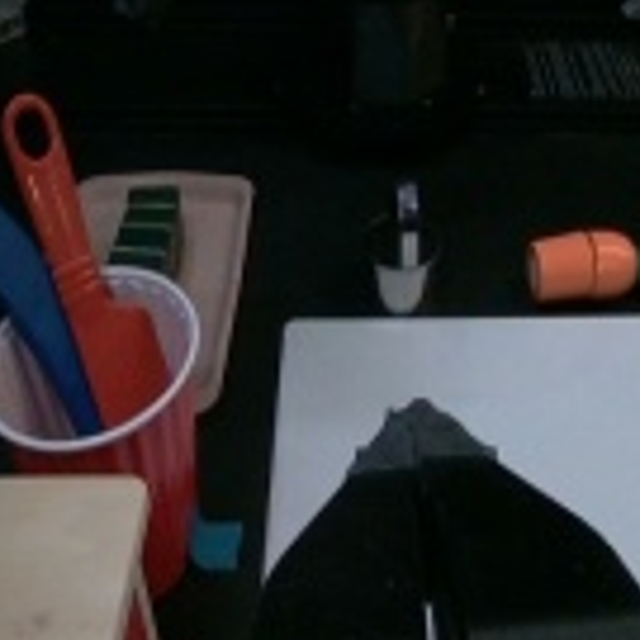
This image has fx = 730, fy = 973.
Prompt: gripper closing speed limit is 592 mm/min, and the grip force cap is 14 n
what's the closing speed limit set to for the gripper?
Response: 592 mm/min

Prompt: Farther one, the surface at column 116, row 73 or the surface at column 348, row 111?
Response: The surface at column 116, row 73

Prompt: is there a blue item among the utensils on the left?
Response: yes, there is

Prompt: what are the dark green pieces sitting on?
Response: a pale pinkish tray

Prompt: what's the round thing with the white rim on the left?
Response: it's a red cup or container with utensils in it.

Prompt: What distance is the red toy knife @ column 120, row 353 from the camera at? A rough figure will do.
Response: Roughly 373 millimetres

